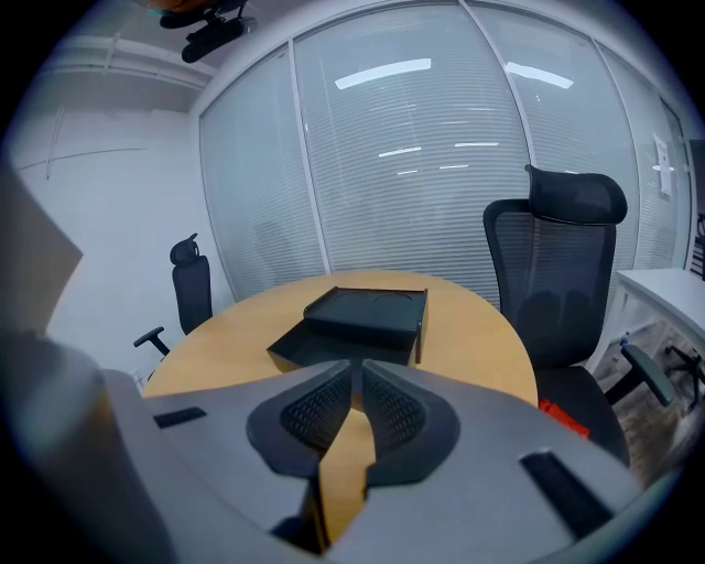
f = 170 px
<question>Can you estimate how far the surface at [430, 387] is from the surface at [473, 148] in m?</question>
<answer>0.903 metres</answer>
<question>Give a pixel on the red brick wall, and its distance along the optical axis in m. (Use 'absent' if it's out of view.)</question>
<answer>absent</answer>
